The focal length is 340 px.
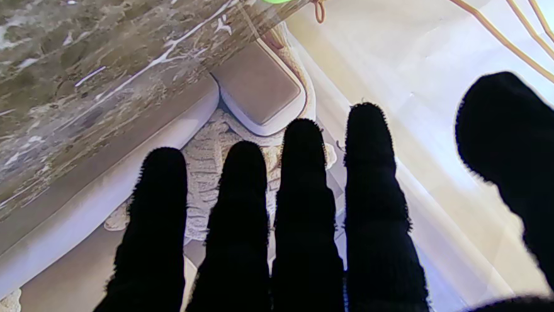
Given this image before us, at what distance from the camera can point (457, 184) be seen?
460 mm

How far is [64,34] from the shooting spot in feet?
0.63

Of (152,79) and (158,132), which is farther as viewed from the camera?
(158,132)

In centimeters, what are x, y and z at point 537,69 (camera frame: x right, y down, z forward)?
(42.8, -14.2, 53.7)

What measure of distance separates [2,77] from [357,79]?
40.2 centimetres

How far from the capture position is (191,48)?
1.139 ft

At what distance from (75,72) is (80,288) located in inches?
14.00

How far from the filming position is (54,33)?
7.32 inches

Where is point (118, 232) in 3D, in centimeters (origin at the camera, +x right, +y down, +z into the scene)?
(-21.6, 10.3, 48.5)

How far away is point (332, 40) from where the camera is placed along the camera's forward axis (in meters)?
0.49

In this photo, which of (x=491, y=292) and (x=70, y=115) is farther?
(x=491, y=292)

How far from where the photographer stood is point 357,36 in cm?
49.7

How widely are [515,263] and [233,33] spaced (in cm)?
46.5

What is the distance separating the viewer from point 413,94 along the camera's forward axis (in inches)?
18.91

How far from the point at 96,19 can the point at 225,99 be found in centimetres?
28.6

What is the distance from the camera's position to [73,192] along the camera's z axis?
1.558 feet

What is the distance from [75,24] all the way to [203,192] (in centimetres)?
30.2

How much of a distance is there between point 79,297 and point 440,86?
576mm

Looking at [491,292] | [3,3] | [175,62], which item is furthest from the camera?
[491,292]

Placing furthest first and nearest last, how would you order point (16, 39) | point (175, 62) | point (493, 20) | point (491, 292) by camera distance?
point (493, 20) > point (491, 292) > point (175, 62) > point (16, 39)

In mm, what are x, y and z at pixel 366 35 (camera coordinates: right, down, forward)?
(133, -180, 497)

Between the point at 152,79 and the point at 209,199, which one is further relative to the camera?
the point at 209,199

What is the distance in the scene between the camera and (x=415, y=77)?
485mm
